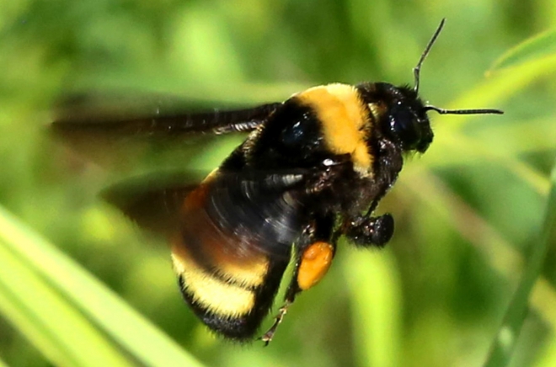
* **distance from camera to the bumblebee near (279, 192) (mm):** 77
